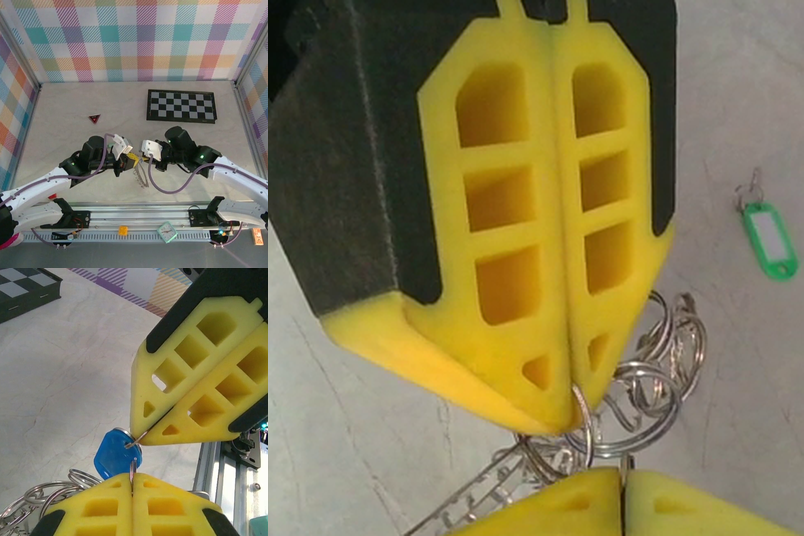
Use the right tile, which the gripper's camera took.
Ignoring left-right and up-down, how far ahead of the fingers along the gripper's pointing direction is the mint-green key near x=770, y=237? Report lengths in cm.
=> 26.2 centimetres
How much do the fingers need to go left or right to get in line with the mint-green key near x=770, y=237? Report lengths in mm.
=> 85 millimetres to the right
